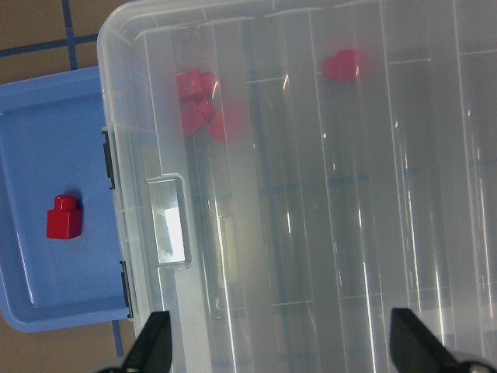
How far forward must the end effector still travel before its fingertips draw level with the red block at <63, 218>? 31.2cm
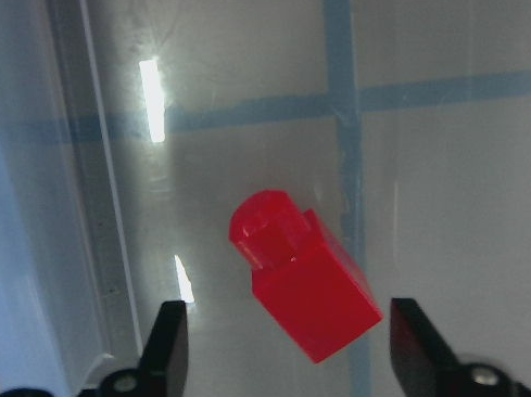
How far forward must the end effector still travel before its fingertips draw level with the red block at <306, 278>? 1.5cm
